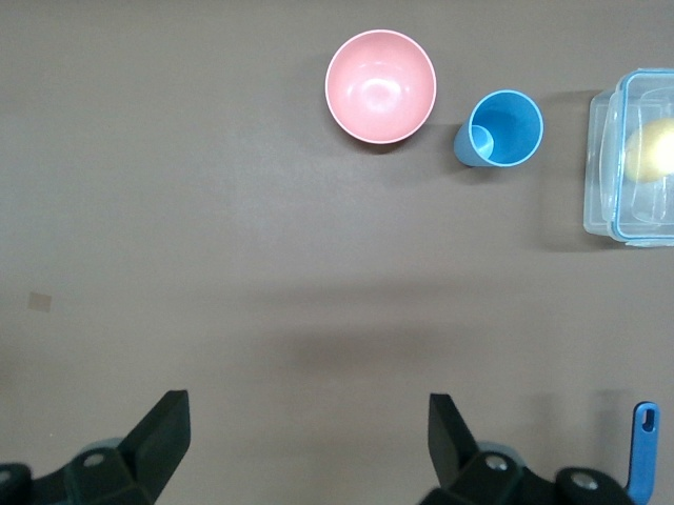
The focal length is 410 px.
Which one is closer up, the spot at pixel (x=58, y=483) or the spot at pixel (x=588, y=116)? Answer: spot at pixel (x=58, y=483)
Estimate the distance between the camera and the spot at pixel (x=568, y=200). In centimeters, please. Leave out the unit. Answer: 56.0
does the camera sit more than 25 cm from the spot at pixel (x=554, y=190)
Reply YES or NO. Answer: YES
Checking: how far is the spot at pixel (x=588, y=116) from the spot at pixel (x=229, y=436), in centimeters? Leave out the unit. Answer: 67.0
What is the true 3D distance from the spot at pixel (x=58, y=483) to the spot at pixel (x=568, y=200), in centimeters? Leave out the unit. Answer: 61.4
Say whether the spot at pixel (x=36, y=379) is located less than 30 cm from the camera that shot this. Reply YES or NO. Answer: NO
